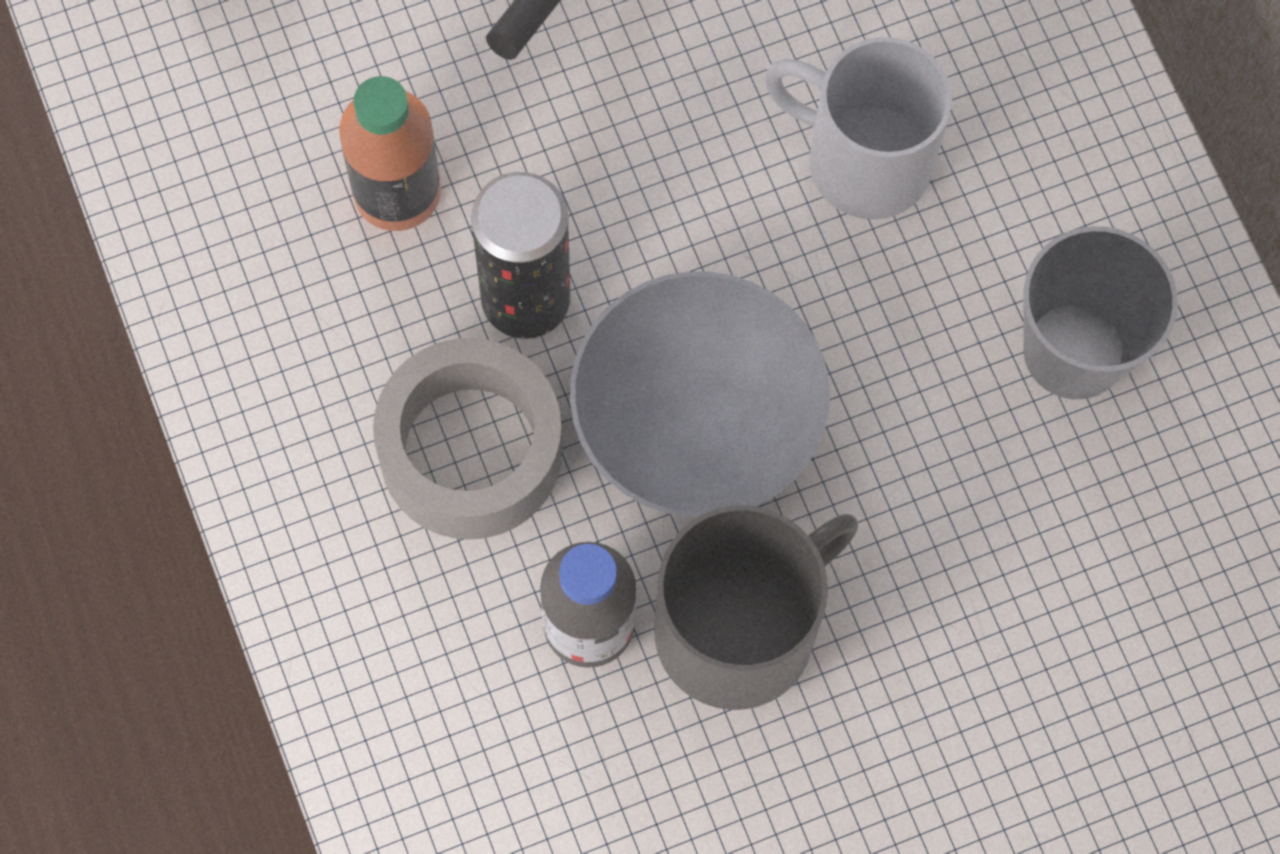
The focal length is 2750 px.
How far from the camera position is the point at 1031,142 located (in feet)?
5.448

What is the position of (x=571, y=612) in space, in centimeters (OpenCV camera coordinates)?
(-3.7, 9.9, 147.2)

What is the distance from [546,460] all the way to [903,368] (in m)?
0.226

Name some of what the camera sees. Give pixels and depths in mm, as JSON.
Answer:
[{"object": "cup", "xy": [1094, 310], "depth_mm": 1624}]

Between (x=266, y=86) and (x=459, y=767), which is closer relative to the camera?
(x=459, y=767)

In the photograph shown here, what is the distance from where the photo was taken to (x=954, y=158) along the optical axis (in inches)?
65.22

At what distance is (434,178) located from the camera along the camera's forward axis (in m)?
1.606

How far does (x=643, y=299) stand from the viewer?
158.5cm

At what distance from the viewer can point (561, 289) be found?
5.142 feet

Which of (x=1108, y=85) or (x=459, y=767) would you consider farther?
(x=1108, y=85)

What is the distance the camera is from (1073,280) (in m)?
1.597

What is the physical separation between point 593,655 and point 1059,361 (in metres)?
0.307

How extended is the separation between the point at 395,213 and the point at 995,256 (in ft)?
1.172

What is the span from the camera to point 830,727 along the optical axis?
155.0 cm

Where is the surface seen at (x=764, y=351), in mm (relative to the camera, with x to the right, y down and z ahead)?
(73, -44, 1600)

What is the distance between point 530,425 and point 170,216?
0.252m

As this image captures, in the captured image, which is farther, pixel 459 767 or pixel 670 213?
pixel 670 213

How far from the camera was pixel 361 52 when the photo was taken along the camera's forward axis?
1673 millimetres
